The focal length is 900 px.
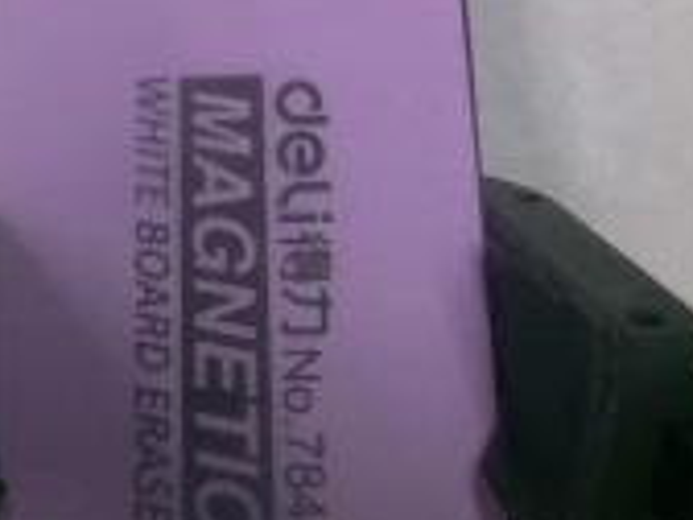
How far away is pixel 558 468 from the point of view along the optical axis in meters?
0.08

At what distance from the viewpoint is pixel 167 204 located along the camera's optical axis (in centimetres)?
9.2

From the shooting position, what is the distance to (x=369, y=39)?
96 mm

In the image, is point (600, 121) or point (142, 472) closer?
point (142, 472)

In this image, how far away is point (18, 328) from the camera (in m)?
0.08

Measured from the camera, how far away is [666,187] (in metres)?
0.12

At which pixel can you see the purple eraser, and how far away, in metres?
(224, 200), 0.092 metres

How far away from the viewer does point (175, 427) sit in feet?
0.29

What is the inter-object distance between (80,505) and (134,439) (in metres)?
0.01

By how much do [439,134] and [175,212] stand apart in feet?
0.09

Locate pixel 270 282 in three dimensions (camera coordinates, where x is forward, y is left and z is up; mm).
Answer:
(92, 8, -2)

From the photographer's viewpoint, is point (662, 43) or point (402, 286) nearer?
point (402, 286)

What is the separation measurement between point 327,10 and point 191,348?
37 millimetres

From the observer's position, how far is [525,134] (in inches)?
4.79

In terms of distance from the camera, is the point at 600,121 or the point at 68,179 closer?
the point at 68,179

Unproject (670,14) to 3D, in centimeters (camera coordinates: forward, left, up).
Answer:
(12.6, -4.1, 3.2)

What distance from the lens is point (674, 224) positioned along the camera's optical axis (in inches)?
4.82
